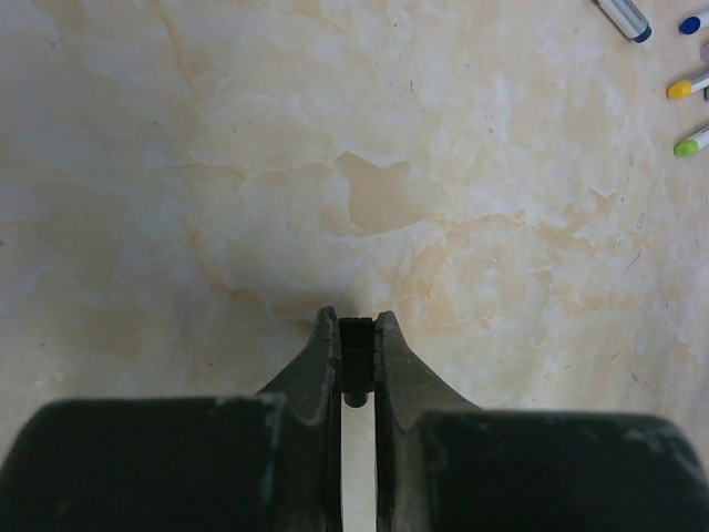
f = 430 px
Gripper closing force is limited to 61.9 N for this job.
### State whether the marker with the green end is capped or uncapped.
capped

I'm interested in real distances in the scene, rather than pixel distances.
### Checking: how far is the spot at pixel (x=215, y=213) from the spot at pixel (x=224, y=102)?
Approximately 1.3 inches.

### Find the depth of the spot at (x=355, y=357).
Approximately 4.9 inches.

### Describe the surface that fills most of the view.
cream and tan, marble-patterned surface

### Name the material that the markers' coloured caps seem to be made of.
plastic

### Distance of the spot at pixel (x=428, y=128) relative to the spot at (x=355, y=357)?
Approximately 3.8 inches.

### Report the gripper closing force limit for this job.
61.9 N

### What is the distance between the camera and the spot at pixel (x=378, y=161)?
Approximately 6.3 inches.

